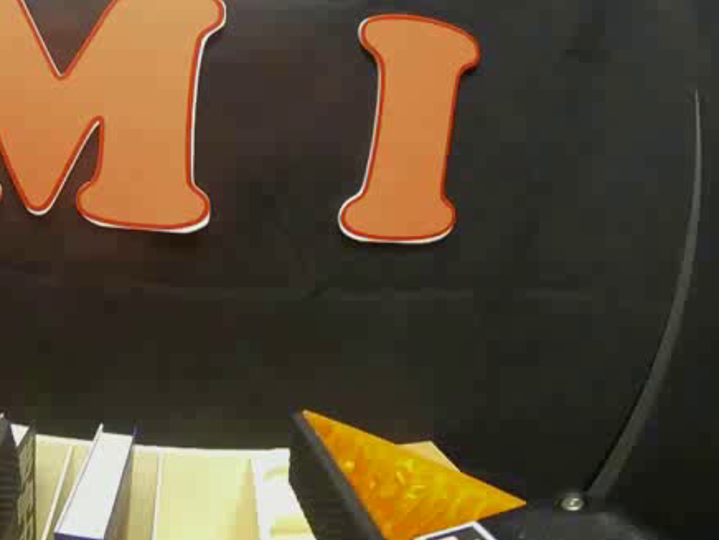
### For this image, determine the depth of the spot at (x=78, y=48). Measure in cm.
46.0 cm

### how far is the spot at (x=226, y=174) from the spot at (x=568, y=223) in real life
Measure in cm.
47.5 cm

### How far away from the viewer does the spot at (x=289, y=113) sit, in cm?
54.8 cm

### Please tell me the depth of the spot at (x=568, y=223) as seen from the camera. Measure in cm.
71.4 cm

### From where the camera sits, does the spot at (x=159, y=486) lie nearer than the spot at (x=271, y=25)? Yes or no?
yes

